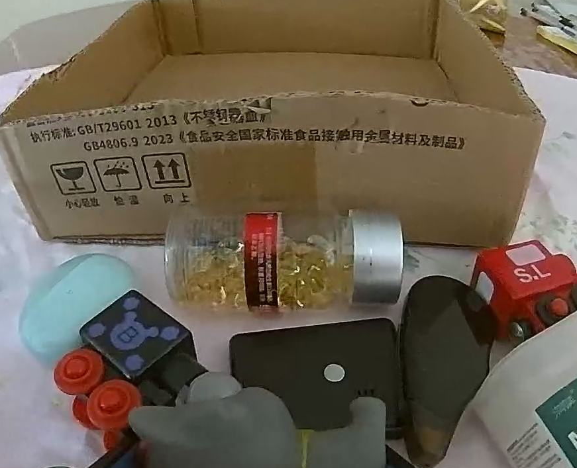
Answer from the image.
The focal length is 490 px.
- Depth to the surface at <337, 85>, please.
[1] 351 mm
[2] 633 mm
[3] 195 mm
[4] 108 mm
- [1] 351 mm
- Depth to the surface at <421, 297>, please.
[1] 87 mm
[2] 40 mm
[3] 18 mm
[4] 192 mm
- [4] 192 mm
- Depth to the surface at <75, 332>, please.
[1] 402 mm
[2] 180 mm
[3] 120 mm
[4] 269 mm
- [2] 180 mm
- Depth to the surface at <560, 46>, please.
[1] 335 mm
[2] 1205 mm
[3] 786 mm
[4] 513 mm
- [4] 513 mm
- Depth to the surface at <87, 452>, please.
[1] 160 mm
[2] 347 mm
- [1] 160 mm
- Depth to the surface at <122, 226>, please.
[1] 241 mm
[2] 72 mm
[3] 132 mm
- [1] 241 mm
